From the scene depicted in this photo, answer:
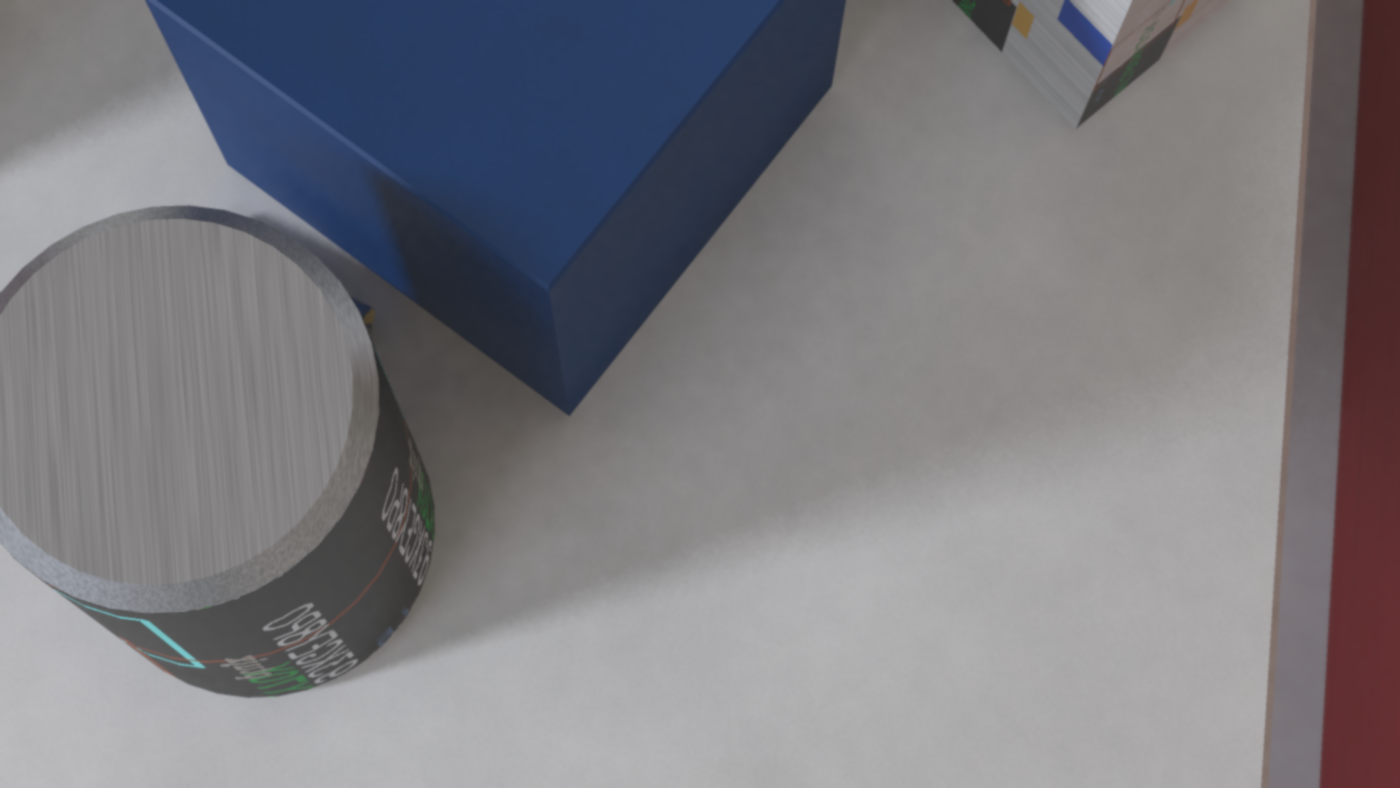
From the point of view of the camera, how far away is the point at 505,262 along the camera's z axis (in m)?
0.440

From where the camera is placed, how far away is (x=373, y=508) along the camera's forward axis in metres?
0.429

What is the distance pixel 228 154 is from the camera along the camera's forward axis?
527mm

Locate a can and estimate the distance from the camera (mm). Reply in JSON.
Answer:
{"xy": [209, 451], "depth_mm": 408}

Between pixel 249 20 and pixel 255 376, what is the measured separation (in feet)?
0.259

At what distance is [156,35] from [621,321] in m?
0.134

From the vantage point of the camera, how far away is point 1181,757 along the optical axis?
505 millimetres

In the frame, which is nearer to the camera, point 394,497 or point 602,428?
point 394,497

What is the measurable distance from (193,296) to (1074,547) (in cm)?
20.6

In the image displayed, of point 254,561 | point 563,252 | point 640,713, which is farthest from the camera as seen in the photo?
point 640,713

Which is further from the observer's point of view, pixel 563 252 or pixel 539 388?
pixel 539 388

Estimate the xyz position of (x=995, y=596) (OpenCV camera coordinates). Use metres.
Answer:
(0.064, 0.044, 0.514)

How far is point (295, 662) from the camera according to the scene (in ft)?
1.549

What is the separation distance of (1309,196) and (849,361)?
2.512 ft

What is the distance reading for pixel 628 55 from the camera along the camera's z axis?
1.474ft

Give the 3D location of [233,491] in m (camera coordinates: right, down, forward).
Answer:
(-0.080, 0.017, 0.406)

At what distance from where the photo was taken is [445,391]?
1.723 feet

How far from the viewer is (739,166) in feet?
1.682
